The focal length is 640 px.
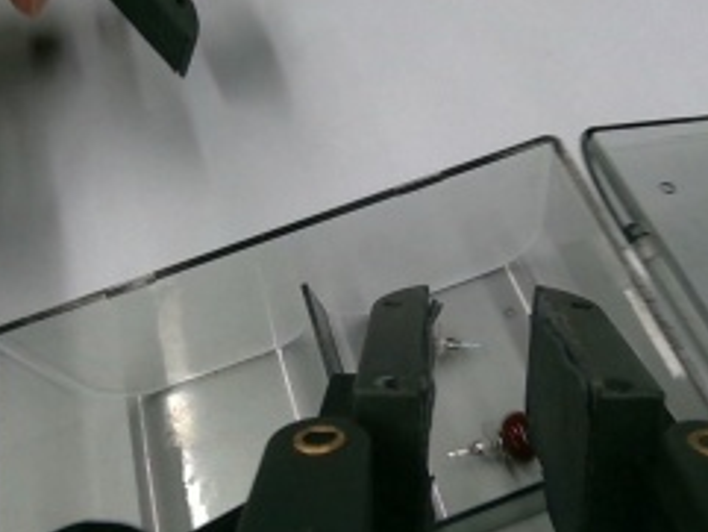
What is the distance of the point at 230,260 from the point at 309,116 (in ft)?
0.309

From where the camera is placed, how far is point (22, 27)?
0.266m

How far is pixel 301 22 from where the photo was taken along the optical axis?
23.7cm

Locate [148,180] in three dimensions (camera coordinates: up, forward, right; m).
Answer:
(0.027, 0.210, -0.064)

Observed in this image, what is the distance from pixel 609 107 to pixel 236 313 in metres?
0.127

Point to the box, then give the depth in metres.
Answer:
(280, 304), 0.151 metres

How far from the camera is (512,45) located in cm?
21.1

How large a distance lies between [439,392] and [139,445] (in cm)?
7.5

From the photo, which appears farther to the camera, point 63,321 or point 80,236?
point 80,236

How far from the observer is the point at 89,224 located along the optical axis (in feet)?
0.673

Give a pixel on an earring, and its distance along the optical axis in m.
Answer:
(506, 436), 0.141 m

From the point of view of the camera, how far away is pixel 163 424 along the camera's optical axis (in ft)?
0.538

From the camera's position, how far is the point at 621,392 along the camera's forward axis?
64 millimetres

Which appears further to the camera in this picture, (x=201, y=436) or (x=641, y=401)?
(x=201, y=436)

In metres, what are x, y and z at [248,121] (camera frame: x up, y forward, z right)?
(0.047, 0.216, -0.034)

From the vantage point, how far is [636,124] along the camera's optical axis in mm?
180

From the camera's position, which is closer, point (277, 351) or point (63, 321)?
point (63, 321)

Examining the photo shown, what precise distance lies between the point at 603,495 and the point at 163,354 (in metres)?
0.115

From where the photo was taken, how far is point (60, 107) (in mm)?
237
